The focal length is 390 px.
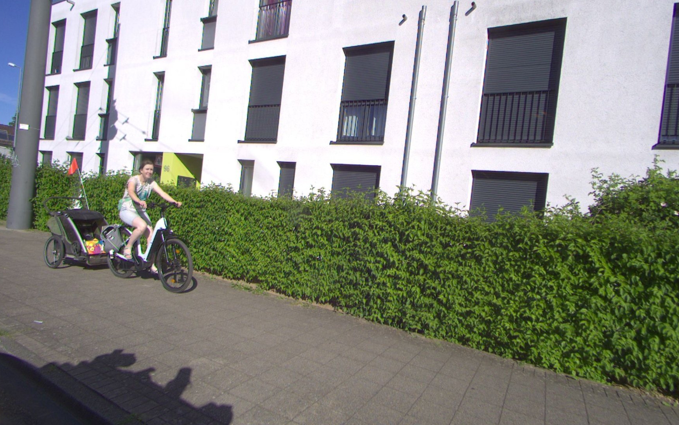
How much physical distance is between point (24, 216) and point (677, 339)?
12824 mm

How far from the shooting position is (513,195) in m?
7.77

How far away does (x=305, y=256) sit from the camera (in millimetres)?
5743

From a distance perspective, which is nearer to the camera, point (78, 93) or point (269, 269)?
point (269, 269)

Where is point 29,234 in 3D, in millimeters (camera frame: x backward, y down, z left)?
(-9469, 520, 7564)

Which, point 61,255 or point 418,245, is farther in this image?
point 61,255

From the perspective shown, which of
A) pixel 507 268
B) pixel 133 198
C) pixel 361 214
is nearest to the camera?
pixel 507 268

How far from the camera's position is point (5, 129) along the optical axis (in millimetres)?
60443

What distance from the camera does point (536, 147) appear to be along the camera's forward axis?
7.40 m

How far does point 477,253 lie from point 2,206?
43.6 feet

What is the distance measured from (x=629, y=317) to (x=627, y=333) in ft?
0.51

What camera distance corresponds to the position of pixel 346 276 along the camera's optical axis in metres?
5.28

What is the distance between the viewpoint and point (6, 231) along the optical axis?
943cm

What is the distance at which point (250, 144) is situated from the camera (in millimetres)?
11209

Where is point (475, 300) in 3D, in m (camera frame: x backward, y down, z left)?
(-4.38, 0.96, -1.55)

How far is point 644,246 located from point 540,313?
111 centimetres

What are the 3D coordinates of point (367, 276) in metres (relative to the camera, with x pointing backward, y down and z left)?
(-5.15, 0.82, -0.38)

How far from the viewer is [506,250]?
4.24 m

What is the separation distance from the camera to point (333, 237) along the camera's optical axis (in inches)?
216

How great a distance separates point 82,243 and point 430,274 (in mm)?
5355

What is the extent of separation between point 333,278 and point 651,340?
359cm

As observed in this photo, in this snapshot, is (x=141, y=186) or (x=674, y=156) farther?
(x=674, y=156)

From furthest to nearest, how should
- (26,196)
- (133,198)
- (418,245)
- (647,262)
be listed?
(26,196), (133,198), (418,245), (647,262)
